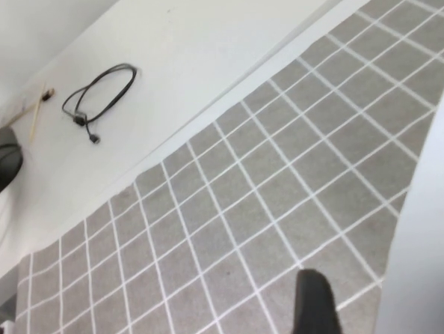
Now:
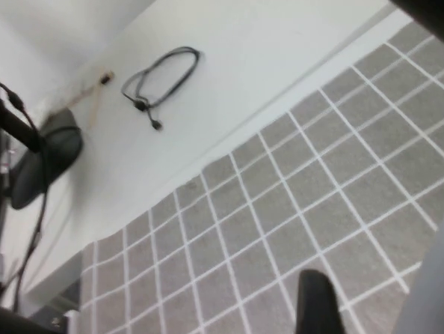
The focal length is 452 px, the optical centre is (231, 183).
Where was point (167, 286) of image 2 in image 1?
[98, 290]
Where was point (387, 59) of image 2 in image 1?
[298, 73]
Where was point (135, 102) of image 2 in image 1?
[75, 117]
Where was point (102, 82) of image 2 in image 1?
[43, 99]
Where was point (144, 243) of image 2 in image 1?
[79, 252]
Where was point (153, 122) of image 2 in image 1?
[91, 136]
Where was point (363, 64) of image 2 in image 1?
[279, 78]
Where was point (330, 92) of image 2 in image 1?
[250, 103]
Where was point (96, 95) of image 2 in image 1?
[36, 112]
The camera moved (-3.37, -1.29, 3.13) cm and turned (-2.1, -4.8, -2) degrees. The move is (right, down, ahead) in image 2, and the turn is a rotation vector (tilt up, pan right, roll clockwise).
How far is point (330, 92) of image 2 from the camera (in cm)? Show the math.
In image 1: (250, 103)
Lens distortion: small
Without the rotation = (250, 103) rotated by (2.1, 4.8, 2) degrees = (292, 87)
Shift in x = 292 − 330 = -38 px
Pixels from centre = 292 − 231 = 61 px
Depth = (focal length × move right − pixels from centre × move ahead) / shift = (452 × (-3.37) − 61 × 3.13) / (-38) = (-1523.24 − 190.93) / (-38) = -1714.17 / (-38) = 45.1 cm
